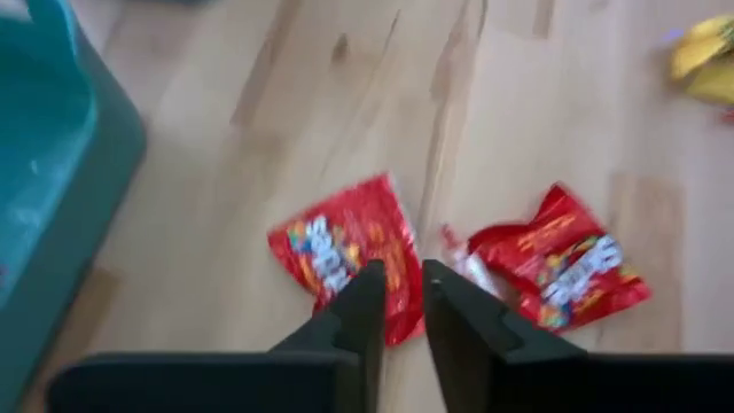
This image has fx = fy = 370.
Input: If the camera panned left, would the teal bin at (x=47, y=130)'s distance from the centre of the view grow? Answer in JSON.
Output: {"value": "no"}
Input: The teal bin at (x=47, y=130) sits toward which compass direction, west or east, if this photo was taken with the camera level and looking north? Answer in JSON.
Output: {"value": "west"}
Input: After a horizontal flip (left swapped with right), which half of the image would the red candy packet at (x=554, y=254) be in, left or right? Answer in JSON.
Output: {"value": "left"}
